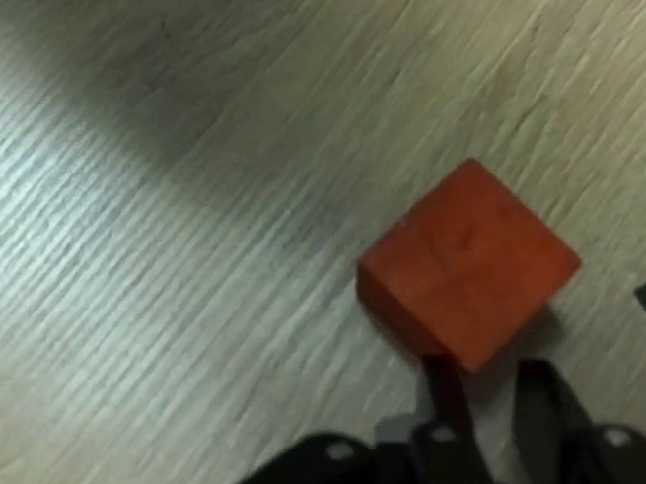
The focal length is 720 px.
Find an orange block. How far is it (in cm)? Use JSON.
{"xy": [466, 269], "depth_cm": 16.9}
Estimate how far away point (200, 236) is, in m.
0.212
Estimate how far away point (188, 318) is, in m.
0.208
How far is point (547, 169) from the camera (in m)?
0.216
